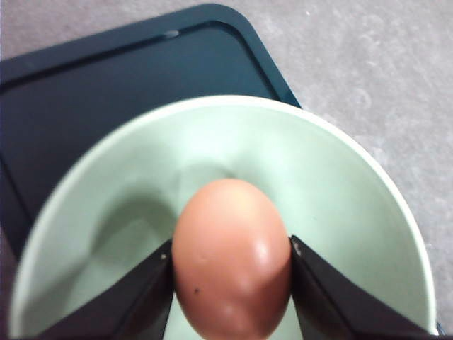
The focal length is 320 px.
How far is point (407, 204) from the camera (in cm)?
20.6
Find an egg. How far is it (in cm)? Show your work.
Position in the image: (231, 248)
Endpoints: (173, 260), (289, 258)
Apparent span = √((289 - 173)² + (260 - 258)²) = 116 px
True span ≈ 3.8 cm
Depth = focal length · true span / apparent span = 320 · 3.8 / 116 = 10.5 cm
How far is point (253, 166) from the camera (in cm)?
14.8
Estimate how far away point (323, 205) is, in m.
0.14
